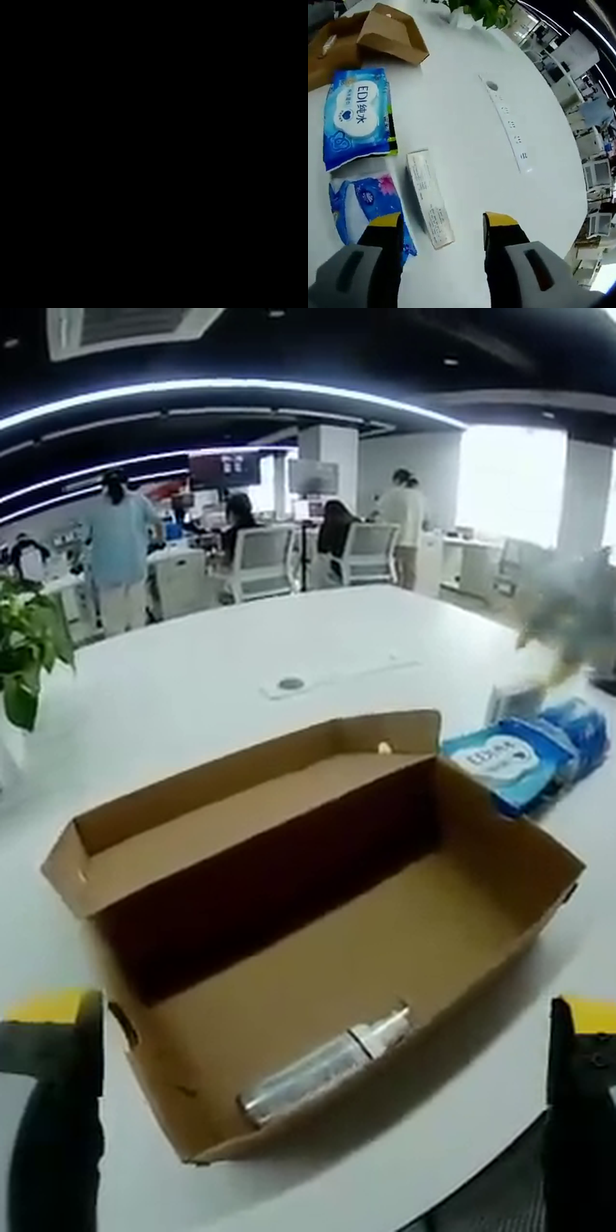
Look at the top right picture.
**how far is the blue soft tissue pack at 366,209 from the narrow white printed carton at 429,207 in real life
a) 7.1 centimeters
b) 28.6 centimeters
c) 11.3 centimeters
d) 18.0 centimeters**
a) 7.1 centimeters

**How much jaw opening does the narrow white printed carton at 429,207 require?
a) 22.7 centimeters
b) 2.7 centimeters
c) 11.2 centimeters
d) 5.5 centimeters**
b) 2.7 centimeters

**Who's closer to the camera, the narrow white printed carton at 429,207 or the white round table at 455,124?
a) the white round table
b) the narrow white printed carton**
b) the narrow white printed carton

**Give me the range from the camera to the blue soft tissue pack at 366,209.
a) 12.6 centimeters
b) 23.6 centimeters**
a) 12.6 centimeters

